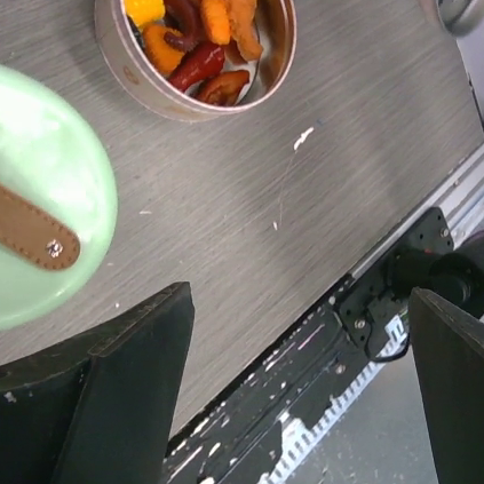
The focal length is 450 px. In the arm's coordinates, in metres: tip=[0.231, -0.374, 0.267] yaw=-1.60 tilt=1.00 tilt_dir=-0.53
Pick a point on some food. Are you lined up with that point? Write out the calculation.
Food: at (164, 57)
Spot straight below the gripper: (109, 249)
Gap right in the image: about 0.031 m
Gap up in the image: about 0.144 m
Image right, in the arm's axes = (cos(yaw), sin(yaw)) = (cos(-1.60), sin(-1.60)) = (-0.029, -1.000)
Image up, in the arm's axes = (-sin(yaw), cos(yaw)) = (1.000, -0.029)
Move = gap right * image right + gap up * image up = 0.031 * (-0.029, -1.000) + 0.144 * (1.000, -0.029) = (0.143, -0.035) m
Target = tip + move = (0.231, -0.374) + (0.143, -0.035) = (0.374, -0.409) m
Length of the move = sqrt(0.143^2 + (-0.035)^2) = 0.147 m
Lined up (within 0.02 m)? 0.147 >= 0.02, so no
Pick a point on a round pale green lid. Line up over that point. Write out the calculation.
Round pale green lid: at (4, 121)
Spot straight below the gripper: (109, 249)
Gap right in the image: about -0.077 m
Gap up in the image: about 0.061 m
Image right, in the arm's axes = (cos(yaw), sin(yaw)) = (cos(-1.60), sin(-1.60)) = (-0.029, -1.000)
Image up, in the arm's axes = (-sin(yaw), cos(yaw)) = (1.000, -0.029)
Move = gap right * image right + gap up * image up = -0.077 * (-0.029, -1.000) + 0.061 * (1.000, -0.029) = (0.063, 0.075) m
Target = tip + move = (0.231, -0.374) + (0.063, 0.075) = (0.294, -0.299) m
Length of the move = sqrt(0.063^2 + 0.075^2) = 0.098 m
Lined up before moving (within 0.02 m)? 0.098 >= 0.02, so no
